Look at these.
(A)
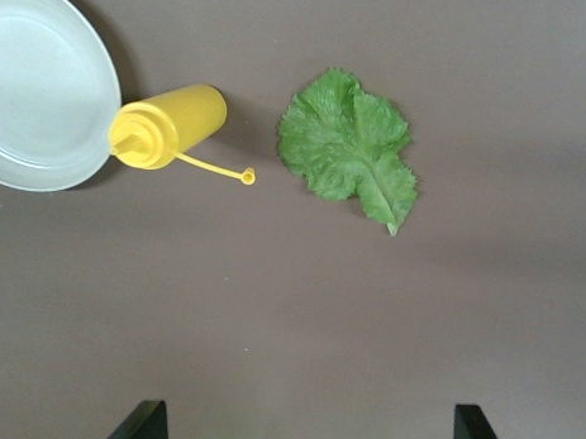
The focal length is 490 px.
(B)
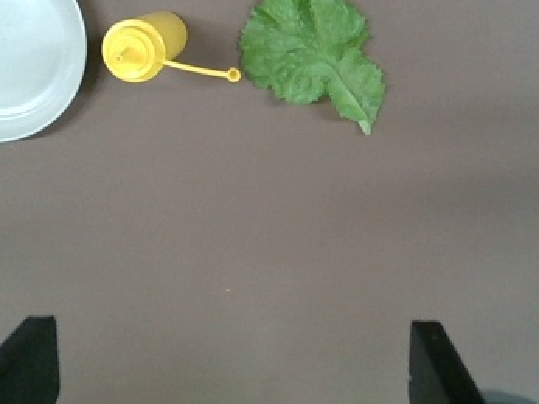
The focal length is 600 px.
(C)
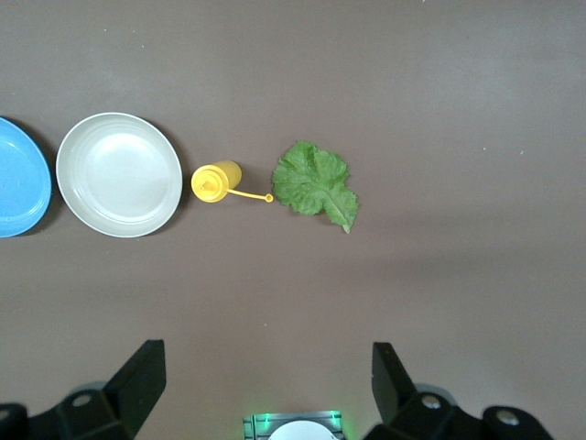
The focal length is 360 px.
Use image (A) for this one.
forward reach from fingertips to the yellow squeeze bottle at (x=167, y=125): 0.189 meters
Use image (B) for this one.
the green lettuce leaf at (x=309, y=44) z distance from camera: 0.579 meters
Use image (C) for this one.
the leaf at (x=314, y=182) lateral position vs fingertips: right 0.046 meters
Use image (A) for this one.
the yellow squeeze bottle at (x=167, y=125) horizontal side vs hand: left
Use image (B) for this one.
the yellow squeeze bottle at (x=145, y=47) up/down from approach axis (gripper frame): up 0.077 meters
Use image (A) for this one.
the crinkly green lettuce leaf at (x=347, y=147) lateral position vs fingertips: right 0.014 meters
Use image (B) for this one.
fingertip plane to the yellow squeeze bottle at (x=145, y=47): 0.286 meters
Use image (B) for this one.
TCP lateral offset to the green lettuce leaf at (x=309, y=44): right 0.045 meters
